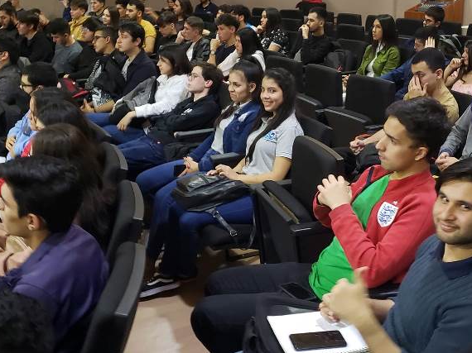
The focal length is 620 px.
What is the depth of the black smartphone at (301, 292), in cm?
218.0
